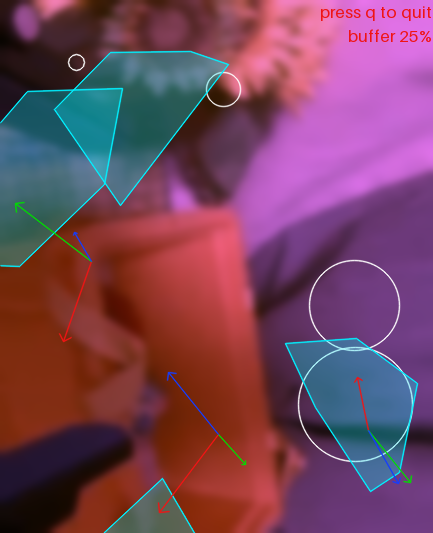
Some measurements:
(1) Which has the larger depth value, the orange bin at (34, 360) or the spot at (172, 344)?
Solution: The spot at (172, 344).
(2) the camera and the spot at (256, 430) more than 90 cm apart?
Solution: Nope.
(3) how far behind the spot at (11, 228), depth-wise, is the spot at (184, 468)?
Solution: 9 cm.
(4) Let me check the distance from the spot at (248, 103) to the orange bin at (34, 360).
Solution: 25 cm.
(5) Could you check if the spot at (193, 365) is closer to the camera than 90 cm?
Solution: Yep.
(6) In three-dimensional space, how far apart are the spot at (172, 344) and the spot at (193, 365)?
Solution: 3 cm.
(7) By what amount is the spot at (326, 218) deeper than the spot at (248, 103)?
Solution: 11 cm.
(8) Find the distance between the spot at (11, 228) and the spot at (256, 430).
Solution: 27 cm.
